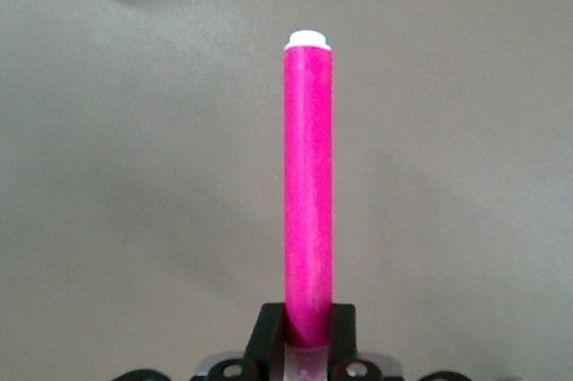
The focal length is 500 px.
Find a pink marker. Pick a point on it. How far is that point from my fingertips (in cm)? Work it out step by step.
Where the fingertips would meet: at (307, 353), depth ≈ 16.4 cm
Pink marker: at (307, 54), depth ≈ 14.6 cm
Forward = object depth − fingertip depth = 14.6 − 16.4 = -1.8 cm
Right of the fingertips ≈ 0.1 cm
Down from the fingertips ≈ -9.5 cm
Total distance = √(forward² + right² + down²) = √((-1.8)² + 0.1² + (-9.5)²) = 9.7 cm
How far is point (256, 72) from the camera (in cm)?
30.8
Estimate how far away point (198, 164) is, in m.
0.309
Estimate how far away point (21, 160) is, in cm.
31.4
